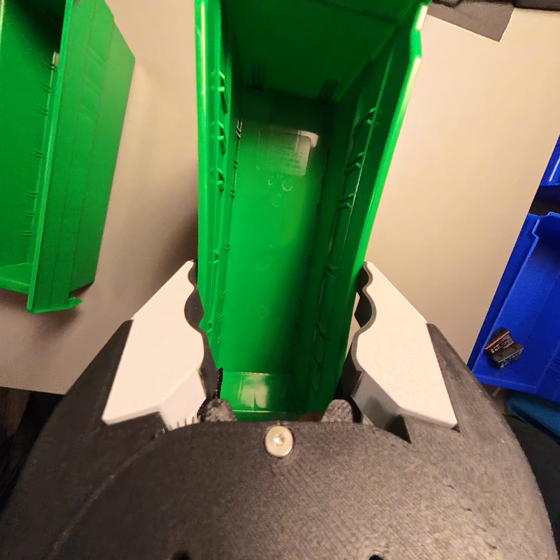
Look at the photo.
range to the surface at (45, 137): 26.6 centimeters.
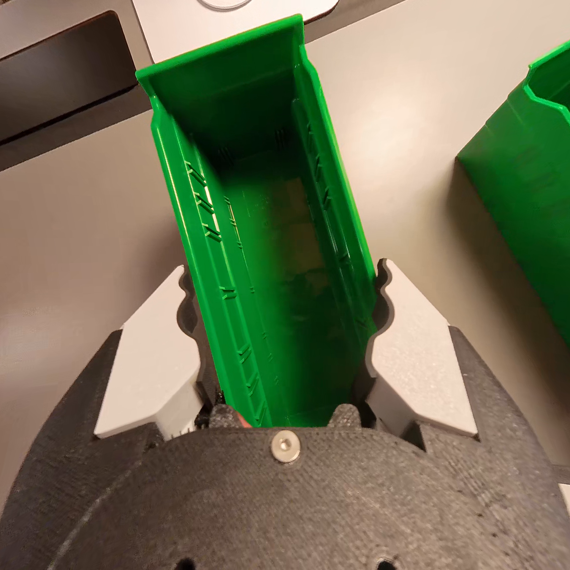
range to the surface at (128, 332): 8.4 centimeters.
